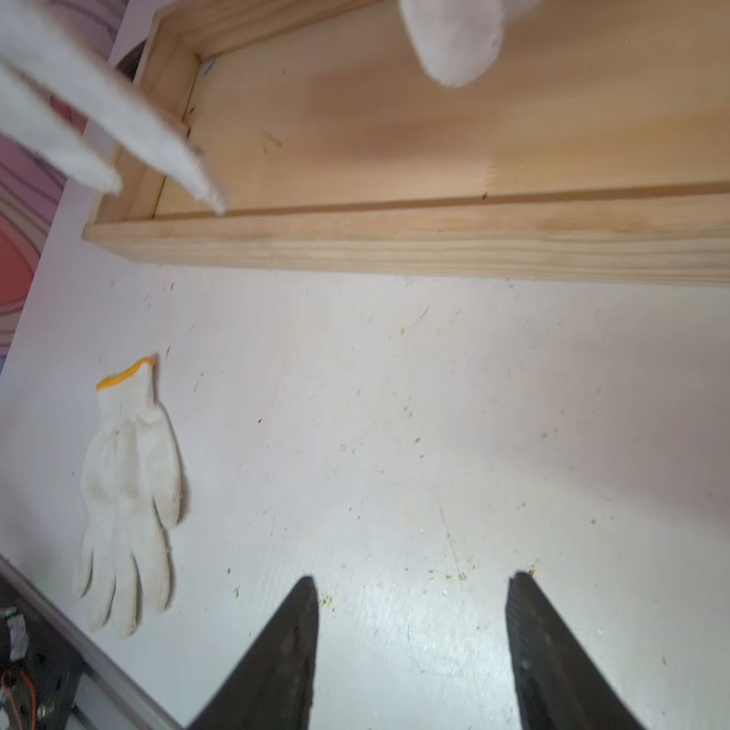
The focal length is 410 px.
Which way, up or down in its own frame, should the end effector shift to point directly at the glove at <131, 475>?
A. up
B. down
B. down
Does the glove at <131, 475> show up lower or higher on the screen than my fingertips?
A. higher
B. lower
A. higher
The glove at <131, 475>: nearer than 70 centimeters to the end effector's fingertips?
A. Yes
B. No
A. Yes
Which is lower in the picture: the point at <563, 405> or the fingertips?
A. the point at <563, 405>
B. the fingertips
B. the fingertips
